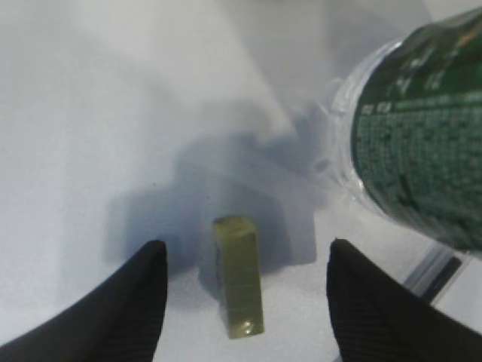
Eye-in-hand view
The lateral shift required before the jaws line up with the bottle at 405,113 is 0.031 m to the right.
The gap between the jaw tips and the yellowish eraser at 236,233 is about 0.017 m.
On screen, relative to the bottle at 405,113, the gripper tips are lower.
